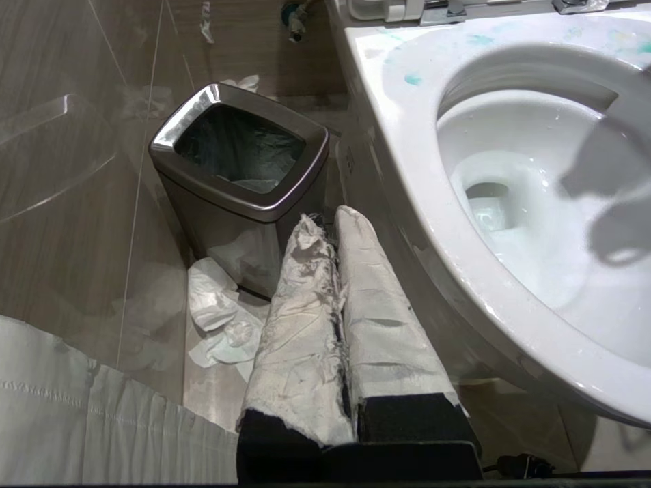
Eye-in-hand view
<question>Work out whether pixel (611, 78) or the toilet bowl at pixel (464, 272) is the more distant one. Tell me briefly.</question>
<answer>pixel (611, 78)</answer>
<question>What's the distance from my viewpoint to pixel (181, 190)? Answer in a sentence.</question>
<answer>That's 63.1 centimetres.</answer>
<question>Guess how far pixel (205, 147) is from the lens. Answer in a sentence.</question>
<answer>Pixel (205, 147) sits about 71.0 centimetres away.</answer>
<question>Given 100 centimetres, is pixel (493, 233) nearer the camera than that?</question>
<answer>yes</answer>
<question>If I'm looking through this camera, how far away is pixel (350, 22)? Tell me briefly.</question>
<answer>55.5 centimetres or so.</answer>
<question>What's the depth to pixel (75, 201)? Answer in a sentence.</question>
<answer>That's 42.9 centimetres.</answer>
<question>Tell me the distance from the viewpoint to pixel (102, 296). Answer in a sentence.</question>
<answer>It's 47.4 centimetres away.</answer>
